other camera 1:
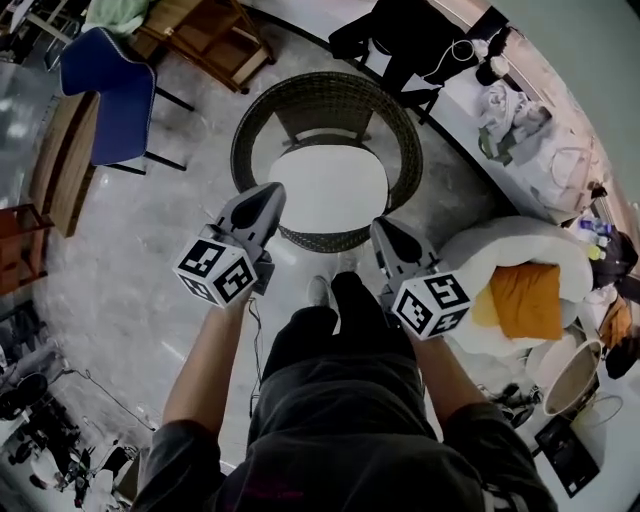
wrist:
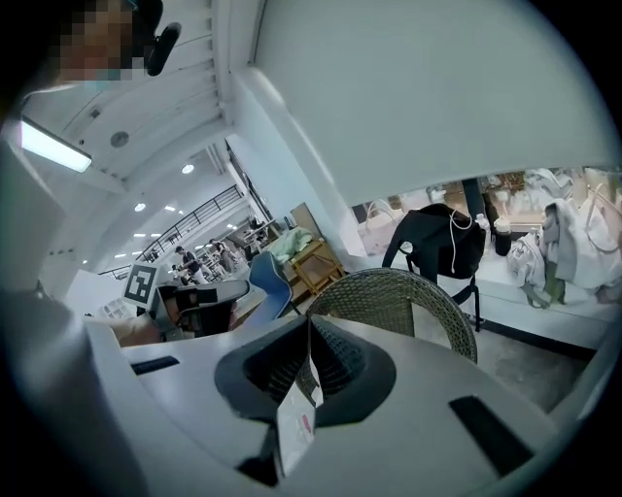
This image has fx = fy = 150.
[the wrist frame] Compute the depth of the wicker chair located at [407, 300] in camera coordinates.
Its depth is about 14.9 in.
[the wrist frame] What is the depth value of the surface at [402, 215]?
The depth is 31.7 in.
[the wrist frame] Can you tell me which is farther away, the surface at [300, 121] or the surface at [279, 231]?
The surface at [279, 231] is further.
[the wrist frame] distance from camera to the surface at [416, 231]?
Approximately 18.9 in.
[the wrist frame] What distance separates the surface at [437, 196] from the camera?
30.8 in, roughly.
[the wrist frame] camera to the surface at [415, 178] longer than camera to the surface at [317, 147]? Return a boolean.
False
